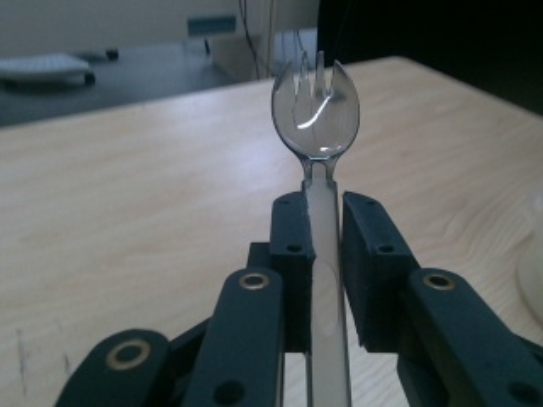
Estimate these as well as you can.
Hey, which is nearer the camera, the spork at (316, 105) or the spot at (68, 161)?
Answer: The spork at (316, 105).
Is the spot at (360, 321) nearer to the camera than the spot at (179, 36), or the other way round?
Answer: The spot at (360, 321).
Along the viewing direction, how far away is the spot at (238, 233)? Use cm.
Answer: 30 cm.
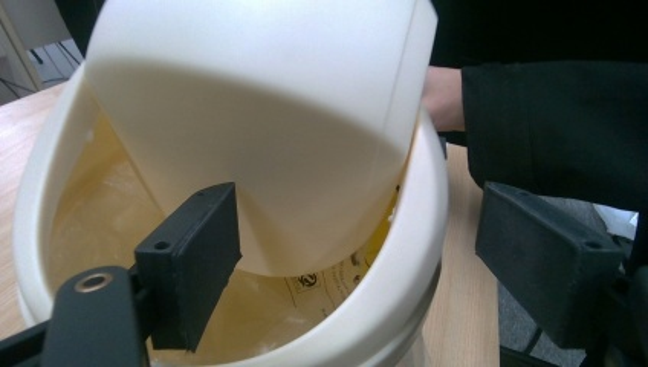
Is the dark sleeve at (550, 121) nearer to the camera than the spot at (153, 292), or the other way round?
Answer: The spot at (153, 292).
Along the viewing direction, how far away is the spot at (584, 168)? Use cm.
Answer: 22 cm.
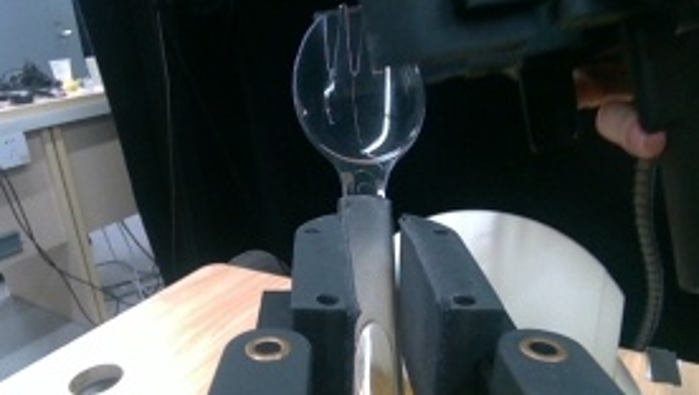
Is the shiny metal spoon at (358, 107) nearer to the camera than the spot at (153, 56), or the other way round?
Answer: The shiny metal spoon at (358, 107).
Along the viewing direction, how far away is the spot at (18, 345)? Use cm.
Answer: 162 cm.
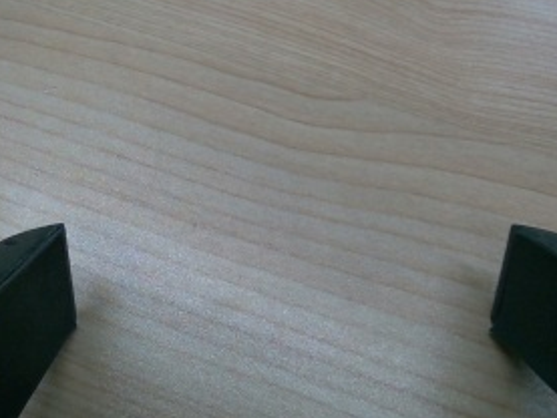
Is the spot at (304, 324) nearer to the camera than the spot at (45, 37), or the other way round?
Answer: The spot at (304, 324).
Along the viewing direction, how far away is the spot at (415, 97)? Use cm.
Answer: 13 cm.
